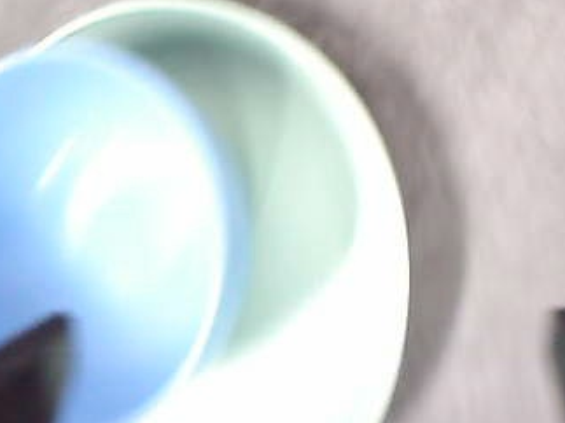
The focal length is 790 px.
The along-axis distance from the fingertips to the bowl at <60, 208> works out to 16.6 centimeters.
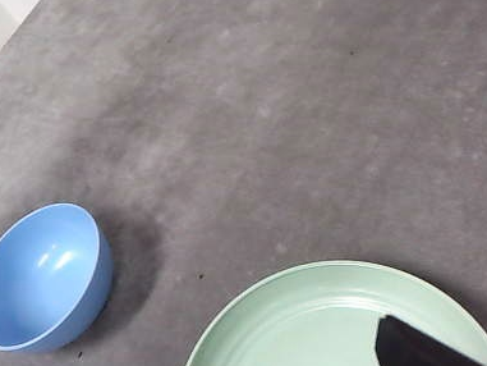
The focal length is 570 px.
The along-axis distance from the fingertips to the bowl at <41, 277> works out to 36.6 centimeters.
